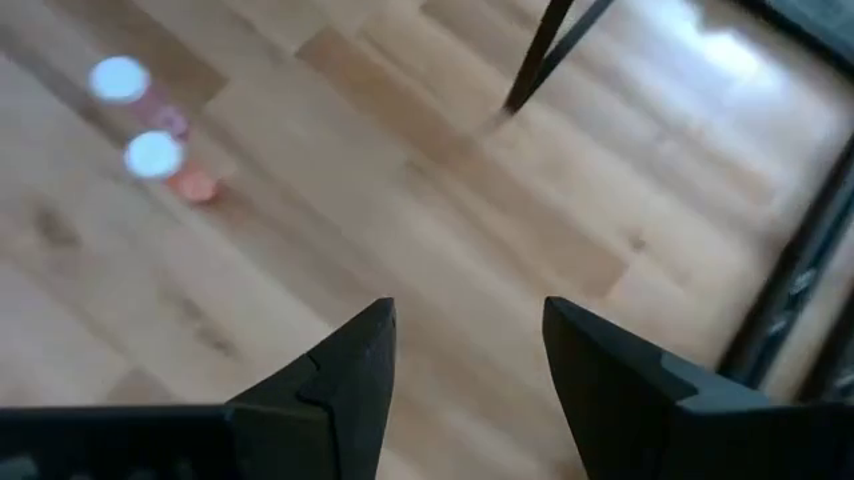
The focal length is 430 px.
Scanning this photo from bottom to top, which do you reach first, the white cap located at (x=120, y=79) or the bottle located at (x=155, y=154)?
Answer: the bottle
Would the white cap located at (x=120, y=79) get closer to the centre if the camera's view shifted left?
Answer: yes
